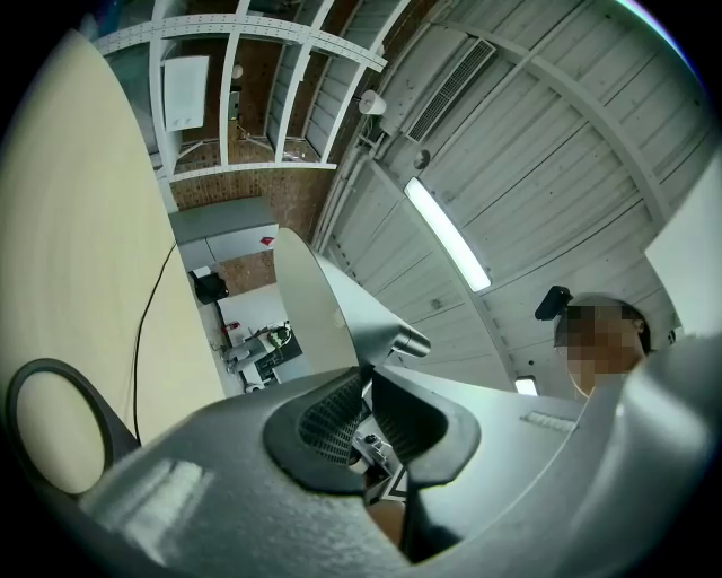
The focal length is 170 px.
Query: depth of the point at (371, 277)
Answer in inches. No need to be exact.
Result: 116 in
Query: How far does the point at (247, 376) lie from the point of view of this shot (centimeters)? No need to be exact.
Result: 325 cm
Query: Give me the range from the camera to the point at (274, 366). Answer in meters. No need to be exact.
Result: 3.70 m
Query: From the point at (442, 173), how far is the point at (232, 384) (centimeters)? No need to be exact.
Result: 444 cm
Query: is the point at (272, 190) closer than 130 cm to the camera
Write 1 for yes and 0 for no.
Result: 0
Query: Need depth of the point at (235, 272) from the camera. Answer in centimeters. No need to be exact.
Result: 295 cm
